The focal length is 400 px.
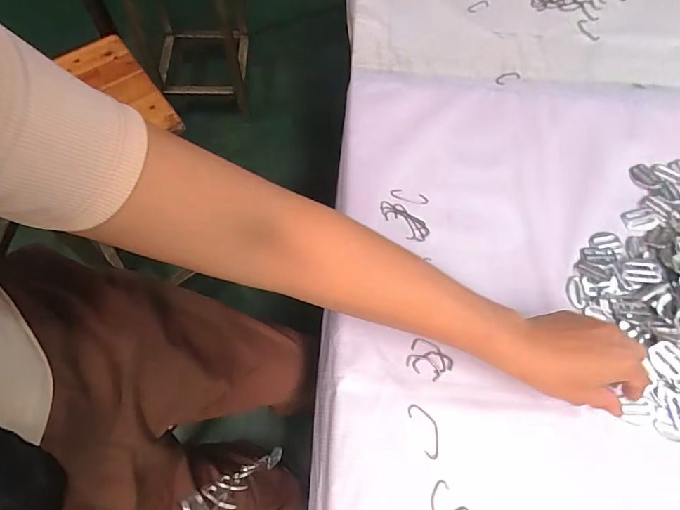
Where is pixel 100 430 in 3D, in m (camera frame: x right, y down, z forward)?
(-0.256, 0.188, 0.412)

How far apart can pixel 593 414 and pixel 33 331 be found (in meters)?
0.53

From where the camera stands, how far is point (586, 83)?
1.772 feet

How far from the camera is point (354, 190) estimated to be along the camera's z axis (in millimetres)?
455

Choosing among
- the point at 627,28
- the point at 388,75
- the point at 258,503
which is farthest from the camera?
the point at 258,503

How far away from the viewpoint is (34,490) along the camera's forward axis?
28.5cm

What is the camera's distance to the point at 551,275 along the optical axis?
434mm

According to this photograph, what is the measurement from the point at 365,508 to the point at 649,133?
520mm

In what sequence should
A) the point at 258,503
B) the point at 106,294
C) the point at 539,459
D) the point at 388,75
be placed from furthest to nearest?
the point at 258,503 > the point at 388,75 > the point at 106,294 > the point at 539,459

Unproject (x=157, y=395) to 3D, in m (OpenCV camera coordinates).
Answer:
(-0.211, 0.162, 0.450)

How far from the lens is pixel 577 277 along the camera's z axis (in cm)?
43.3

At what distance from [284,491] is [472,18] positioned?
3.162 ft

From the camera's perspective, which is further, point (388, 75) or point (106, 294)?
point (388, 75)

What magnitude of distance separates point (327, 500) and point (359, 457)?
0.04 meters

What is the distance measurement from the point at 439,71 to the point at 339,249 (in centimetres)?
37.2

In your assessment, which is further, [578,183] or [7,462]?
[578,183]

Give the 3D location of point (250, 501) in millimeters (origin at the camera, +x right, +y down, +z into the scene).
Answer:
(-184, 500, 809)

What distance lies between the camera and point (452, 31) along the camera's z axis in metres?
0.58

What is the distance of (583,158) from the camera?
494 mm

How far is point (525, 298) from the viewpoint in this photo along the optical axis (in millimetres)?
428

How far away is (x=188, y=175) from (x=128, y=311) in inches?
10.87

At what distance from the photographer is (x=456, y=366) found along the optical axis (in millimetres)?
389

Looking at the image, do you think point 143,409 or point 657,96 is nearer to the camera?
point 143,409
